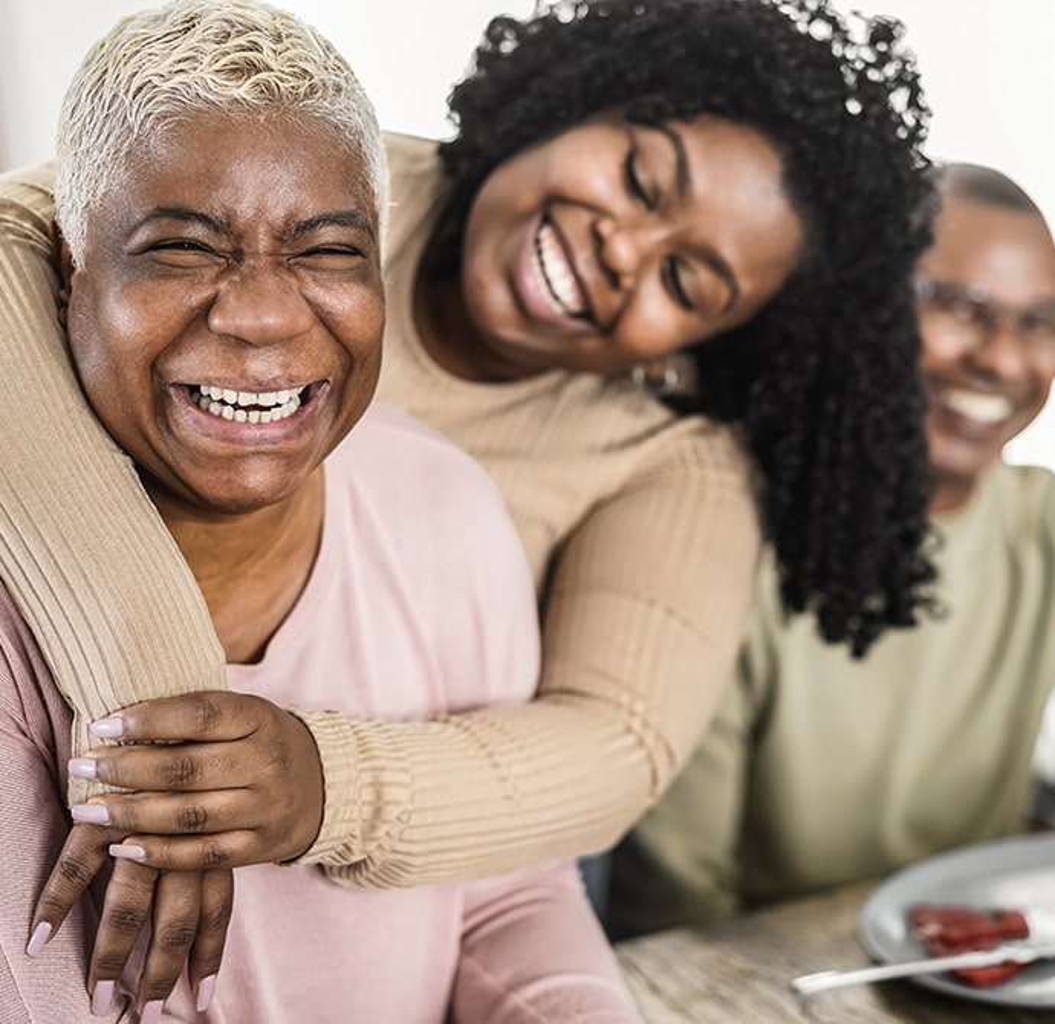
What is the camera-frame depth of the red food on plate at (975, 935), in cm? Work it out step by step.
Edges: (908, 927), (1028, 935)
Real size parallel to the image plane ≈ 10.2 cm
Size in pixels = sqrt((1028 - 908)^2 + (935 - 927)^2) = 120 px
Focal length ≈ 1530 px
Distance from the camera = focal length * real size / size in pixels = 1530 * 10.2 / 120 = 130.0 cm
